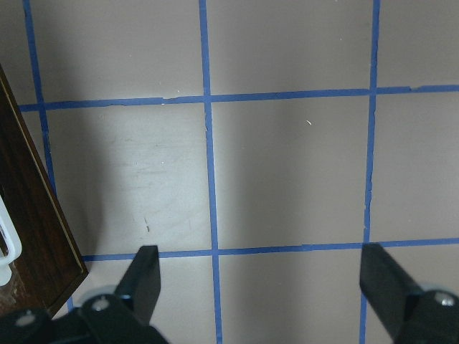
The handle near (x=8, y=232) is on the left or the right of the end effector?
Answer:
Left
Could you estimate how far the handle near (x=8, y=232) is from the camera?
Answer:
Roughly 34.0 cm
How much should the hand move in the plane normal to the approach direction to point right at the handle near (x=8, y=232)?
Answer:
24.6 cm left; 6.1 cm down
